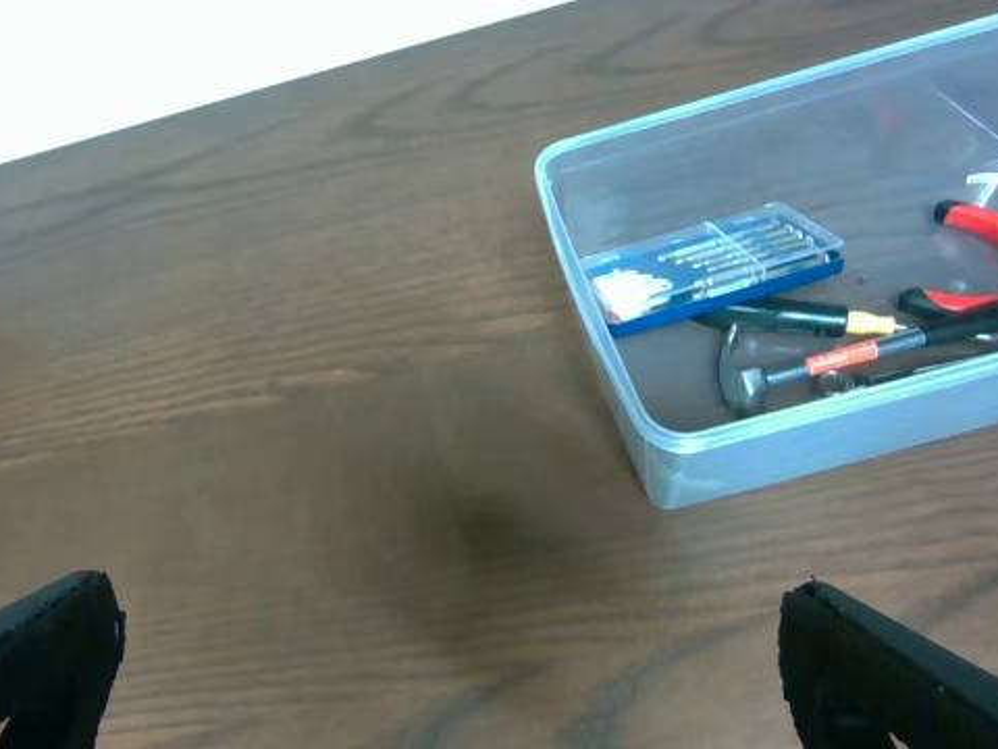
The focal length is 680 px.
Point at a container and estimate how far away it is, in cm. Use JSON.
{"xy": [957, 115], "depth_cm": 38.8}
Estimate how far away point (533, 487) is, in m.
0.358
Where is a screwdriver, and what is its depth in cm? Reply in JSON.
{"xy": [782, 315], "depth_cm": 36.4}
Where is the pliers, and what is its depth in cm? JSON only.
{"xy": [926, 302], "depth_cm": 35.6}
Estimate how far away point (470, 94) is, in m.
0.550
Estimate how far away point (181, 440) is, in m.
0.421
